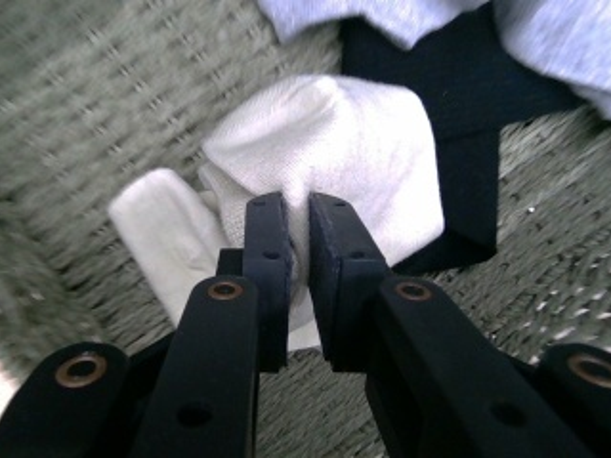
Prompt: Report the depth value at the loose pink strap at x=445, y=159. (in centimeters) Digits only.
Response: Can't see any loose pink strap

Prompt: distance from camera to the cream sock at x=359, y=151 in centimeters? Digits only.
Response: 13.5

